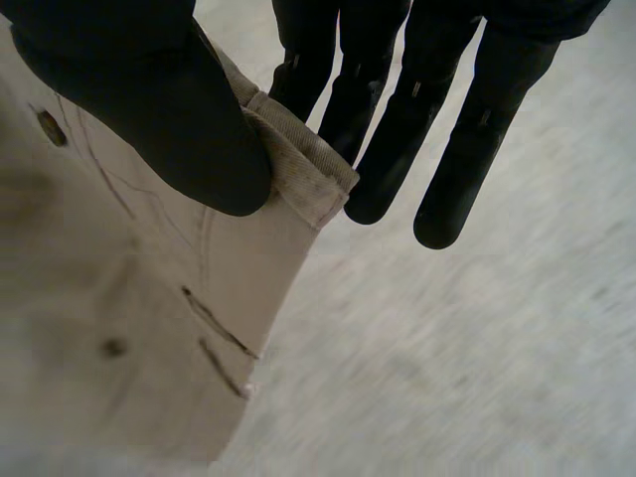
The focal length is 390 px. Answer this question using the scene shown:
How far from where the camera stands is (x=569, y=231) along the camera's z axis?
608 millimetres

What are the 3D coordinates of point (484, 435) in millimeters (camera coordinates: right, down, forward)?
(213, 251, 486)

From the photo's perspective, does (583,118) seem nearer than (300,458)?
No

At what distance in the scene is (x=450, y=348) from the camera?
0.523 metres

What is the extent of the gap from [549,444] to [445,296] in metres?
0.219

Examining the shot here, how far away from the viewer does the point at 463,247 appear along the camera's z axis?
579 millimetres

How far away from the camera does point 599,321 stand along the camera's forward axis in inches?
21.90

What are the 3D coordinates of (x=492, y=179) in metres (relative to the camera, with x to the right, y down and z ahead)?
(0.287, -0.090, 0.630)

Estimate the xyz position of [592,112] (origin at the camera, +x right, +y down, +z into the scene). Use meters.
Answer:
(0.503, -0.221, 0.700)

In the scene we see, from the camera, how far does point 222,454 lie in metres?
0.447

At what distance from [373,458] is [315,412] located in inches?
3.36

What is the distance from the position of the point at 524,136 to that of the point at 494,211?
165 millimetres

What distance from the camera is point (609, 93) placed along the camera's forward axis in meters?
0.721

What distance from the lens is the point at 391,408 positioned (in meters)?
0.487

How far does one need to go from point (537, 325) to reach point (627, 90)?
51.6cm

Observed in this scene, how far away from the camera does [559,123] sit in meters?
0.684

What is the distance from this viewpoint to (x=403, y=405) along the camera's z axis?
0.489 meters

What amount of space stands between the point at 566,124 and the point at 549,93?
0.069m

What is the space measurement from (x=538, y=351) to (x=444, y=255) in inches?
7.02

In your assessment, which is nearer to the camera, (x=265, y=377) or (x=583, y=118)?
(x=265, y=377)

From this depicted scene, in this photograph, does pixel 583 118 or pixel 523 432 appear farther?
pixel 583 118
